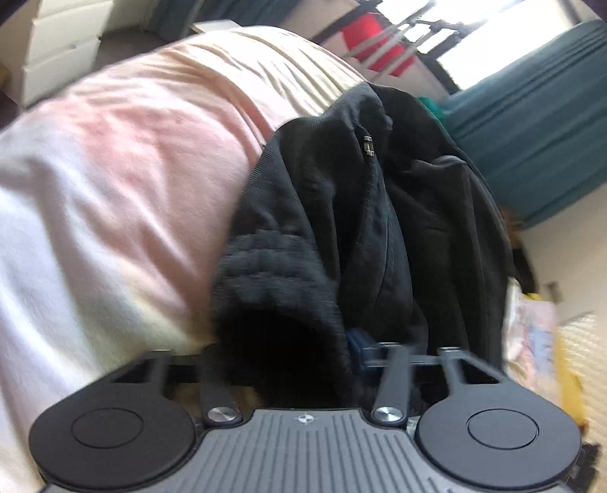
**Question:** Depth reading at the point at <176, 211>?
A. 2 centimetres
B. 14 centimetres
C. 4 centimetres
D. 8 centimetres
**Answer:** B. 14 centimetres

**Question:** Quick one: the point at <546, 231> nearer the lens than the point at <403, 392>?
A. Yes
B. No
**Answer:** B. No

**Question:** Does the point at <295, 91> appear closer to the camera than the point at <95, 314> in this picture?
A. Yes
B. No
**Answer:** B. No

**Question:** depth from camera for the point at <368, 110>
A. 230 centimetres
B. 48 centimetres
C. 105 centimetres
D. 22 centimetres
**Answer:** D. 22 centimetres

